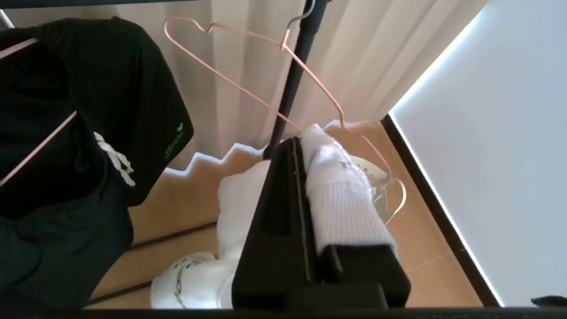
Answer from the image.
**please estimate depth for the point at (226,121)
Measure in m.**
Roughly 1.249 metres from the viewpoint.

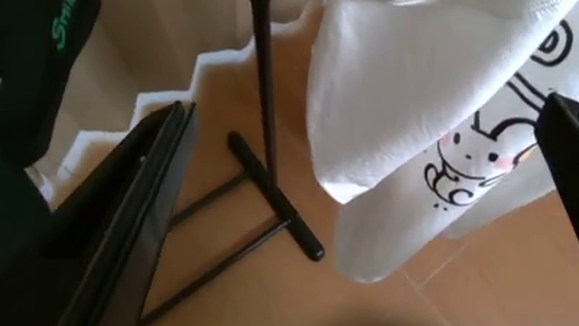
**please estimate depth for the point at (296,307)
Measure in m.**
Roughly 1.133 metres from the viewpoint.

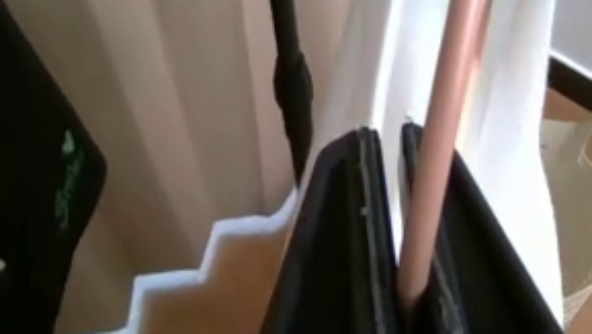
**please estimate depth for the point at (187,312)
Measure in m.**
Roughly 1.397 metres from the viewpoint.

